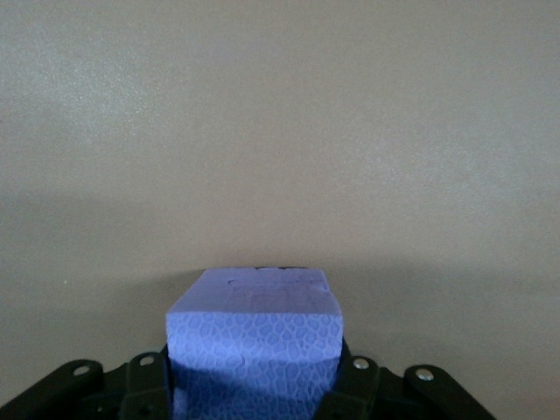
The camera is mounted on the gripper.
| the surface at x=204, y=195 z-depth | 7 in |
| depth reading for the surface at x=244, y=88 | 7 in |
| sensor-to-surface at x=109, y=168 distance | 6 in |
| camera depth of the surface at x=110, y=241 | 6 in |
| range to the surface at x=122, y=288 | 7 in |
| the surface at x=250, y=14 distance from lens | 6 in |
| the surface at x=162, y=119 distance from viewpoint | 6 in |
